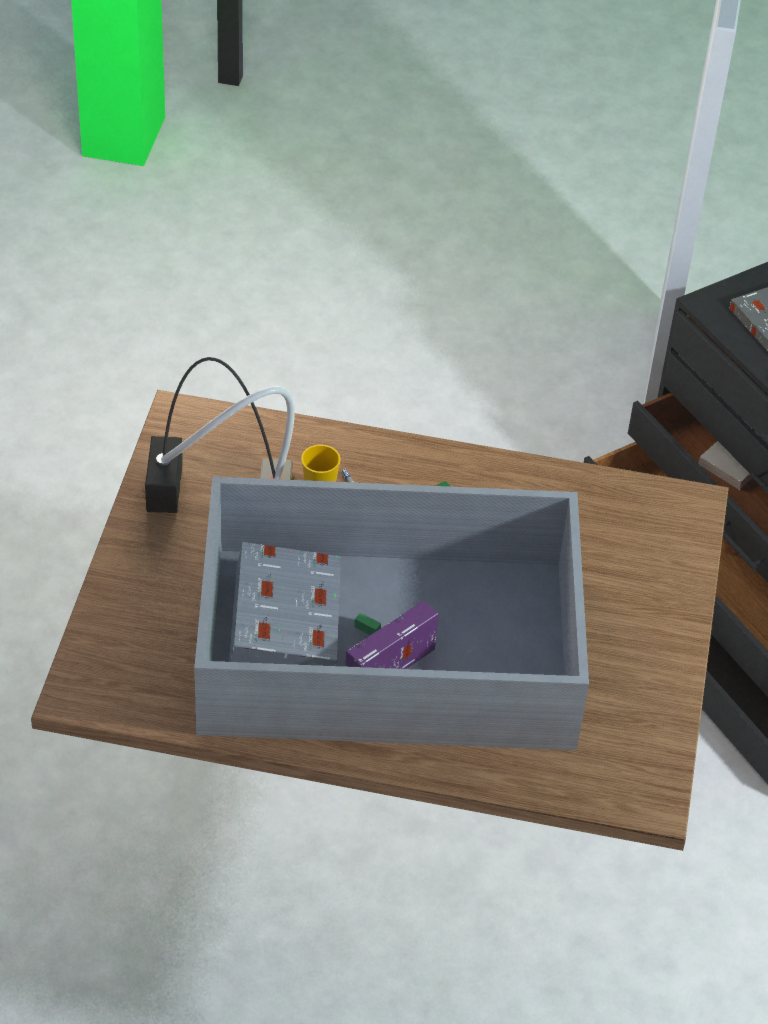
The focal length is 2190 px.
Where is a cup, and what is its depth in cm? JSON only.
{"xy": [320, 463], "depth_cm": 379.1}
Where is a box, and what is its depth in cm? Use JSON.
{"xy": [398, 641], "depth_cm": 347.2}
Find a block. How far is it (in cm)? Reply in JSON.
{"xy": [366, 624], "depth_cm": 358.1}
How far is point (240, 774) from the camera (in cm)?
428.4
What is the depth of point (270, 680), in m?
3.338
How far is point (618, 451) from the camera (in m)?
4.648
